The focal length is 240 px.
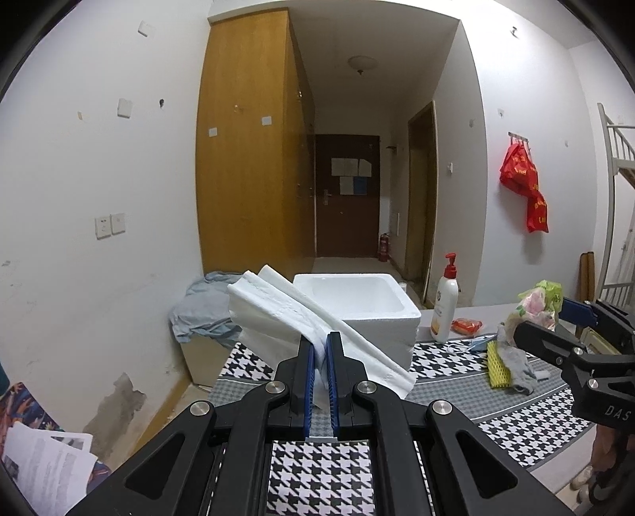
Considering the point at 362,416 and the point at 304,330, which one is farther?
the point at 304,330

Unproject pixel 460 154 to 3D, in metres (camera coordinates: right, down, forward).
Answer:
(1.061, -0.913, 1.448)

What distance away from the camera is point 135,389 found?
2.631 feet

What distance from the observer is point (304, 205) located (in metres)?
2.547

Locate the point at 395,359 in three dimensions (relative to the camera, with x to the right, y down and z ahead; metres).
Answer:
(0.105, 0.115, 0.314)

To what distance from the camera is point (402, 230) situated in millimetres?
3128

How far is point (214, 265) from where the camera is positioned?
5.120 ft

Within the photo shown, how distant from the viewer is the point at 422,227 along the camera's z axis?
2.779 metres

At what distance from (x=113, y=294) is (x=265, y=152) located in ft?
3.676

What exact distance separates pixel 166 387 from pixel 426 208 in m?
3.048

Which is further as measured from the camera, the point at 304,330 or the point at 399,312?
the point at 399,312

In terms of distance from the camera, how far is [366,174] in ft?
11.963

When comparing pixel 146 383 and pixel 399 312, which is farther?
pixel 146 383

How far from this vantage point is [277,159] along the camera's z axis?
1.317 metres

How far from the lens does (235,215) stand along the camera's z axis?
144.1 centimetres

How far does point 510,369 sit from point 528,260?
1.559 metres

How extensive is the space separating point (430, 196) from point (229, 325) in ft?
7.567

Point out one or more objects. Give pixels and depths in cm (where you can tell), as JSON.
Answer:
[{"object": "white pump bottle", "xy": [445, 306], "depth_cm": 46.7}, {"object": "white foam box", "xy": [381, 302], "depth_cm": 42.0}, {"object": "folded white tissue wad", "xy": [294, 314], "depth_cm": 12.5}, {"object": "houndstooth mat", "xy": [445, 357], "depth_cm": 44.0}, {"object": "red packet", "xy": [466, 326], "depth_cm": 50.9}, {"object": "yellow mesh sponge", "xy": [496, 367]}]
